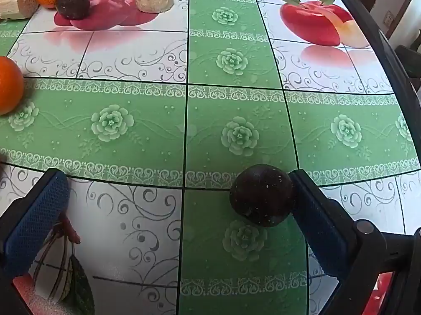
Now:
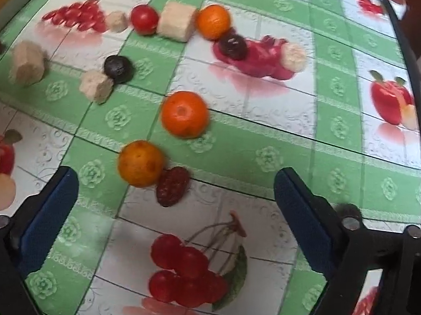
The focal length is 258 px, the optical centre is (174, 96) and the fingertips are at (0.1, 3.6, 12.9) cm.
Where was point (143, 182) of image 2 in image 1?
out of view
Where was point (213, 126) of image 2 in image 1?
[38, 96]
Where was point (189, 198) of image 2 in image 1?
[4, 190]
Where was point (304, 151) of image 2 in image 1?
[170, 102]
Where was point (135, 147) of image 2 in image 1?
out of view
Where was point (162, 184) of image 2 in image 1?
out of view
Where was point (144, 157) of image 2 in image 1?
out of view
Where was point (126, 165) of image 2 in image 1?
out of view
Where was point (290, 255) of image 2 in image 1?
[167, 271]
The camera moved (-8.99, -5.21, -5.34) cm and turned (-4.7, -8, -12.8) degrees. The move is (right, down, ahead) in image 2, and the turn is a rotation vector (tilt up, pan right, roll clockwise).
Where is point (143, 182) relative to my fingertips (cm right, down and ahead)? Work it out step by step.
In image 1: out of view, so can't triangulate
Estimated depth ≈ 16.1 cm
Right of the camera ≈ -2.0 cm
Down from the camera ≈ 5.6 cm
Offset = (right, down, depth) - fingertips = (-2.0, 5.6, 16.1) - (0.1, 3.6, 12.9) = (-2.1, 2.0, 3.2) cm
Is that point where the fingertips would close? no
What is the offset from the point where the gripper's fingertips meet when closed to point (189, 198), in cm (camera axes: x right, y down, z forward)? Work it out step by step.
In image 1: (4, 190)
Lens distortion: too large to triangulate
Estimated depth ≈ 17.2 cm
Right of the camera ≈ 1.1 cm
Down from the camera ≈ 7.2 cm
Offset = (right, down, depth) - fingertips = (1.1, 7.2, 17.2) - (0.1, 3.6, 12.9) = (1.0, 3.6, 4.3) cm
Is that point where the fingertips would close? no
